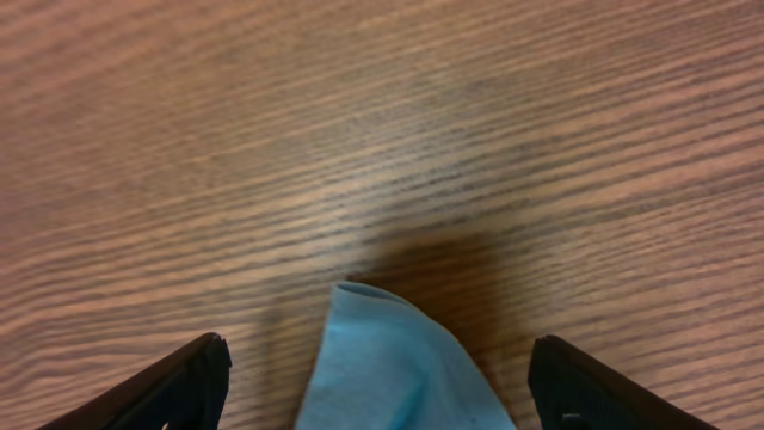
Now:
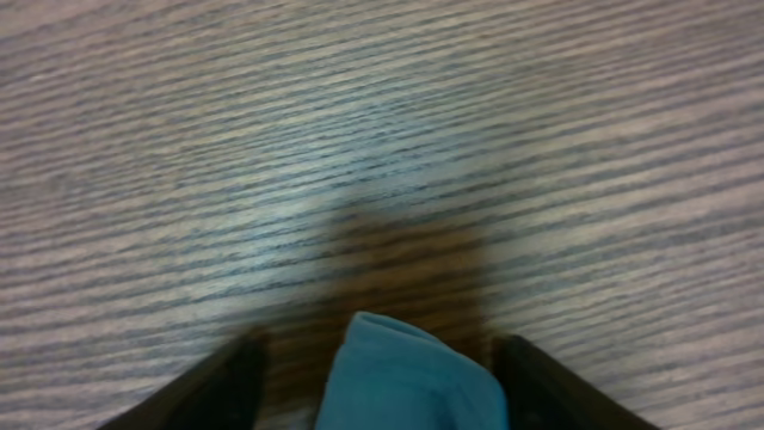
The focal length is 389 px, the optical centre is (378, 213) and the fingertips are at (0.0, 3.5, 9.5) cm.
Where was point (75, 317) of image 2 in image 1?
[138, 286]
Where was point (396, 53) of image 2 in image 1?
[373, 76]
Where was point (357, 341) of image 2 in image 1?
[339, 304]
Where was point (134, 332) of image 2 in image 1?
[180, 297]
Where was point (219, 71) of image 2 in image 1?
[236, 96]
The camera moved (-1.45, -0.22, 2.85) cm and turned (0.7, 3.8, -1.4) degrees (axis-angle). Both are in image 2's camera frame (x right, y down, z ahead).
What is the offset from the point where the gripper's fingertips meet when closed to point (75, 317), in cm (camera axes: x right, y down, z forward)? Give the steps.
In image 1: (138, 286)
Lens distortion: small
Corrected for the turn = (138, 286) rotated by (-0.7, -3.8, 1.4) degrees = (98, 288)
Shift in y = 288 - 317 = -29 px
Pixels from centre = 288 - 213 = 75 px
Depth = (focal length · move down - pixels from centre · move ahead) / shift = (389 · (-0.22) - 75 · 2.85) / (-29) = (-85.58 - 213.75) / (-29) = -299.33 / (-29) = 10.3 cm
Right of the camera = (x - centre x) · depth / focal length = (75 - 378) · 10.3 / 389 = -8.0 cm
Down from the camera = (y - centre y) · depth / focal length = (317 - 213) · 10.3 / 389 = 2.8 cm
From the fingertips = (right, down, depth) - fingertips = (-8.0, 2.8, 10.3) - (0.0, 3.5, 9.5) = (-8.0, -0.7, 0.8) cm
Between the fingers? no
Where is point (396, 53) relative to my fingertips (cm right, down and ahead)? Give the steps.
In image 1: (373, 76)
Lens distortion: small
Corrected for the turn = (373, 76) rotated by (-0.7, -3.8, 1.4) degrees = (351, 81)
Shift in x = 351 - 396 = -45 px
Pixels from centre = 351 - 378 = -27 px
Depth = (focal length · move right - pixels from centre · move ahead) / shift = (389 · (-1.45) - (-27) · 2.85) / (-45) = (-564.05 - (-76.95)) / (-45) = -487.1 / (-45) = 10.8 cm
Right of the camera = (x - centre x) · depth / focal length = (396 - 378) · 10.8 / 389 = 0.5 cm
Down from the camera = (y - centre y) · depth / focal length = (53 - 213) · 10.8 / 389 = -4.4 cm
From the fingertips = (right, down, depth) - fingertips = (0.5, -4.4, 10.8) - (0.0, 3.5, 9.5) = (0.5, -7.9, 1.3) cm
Between the fingers? no
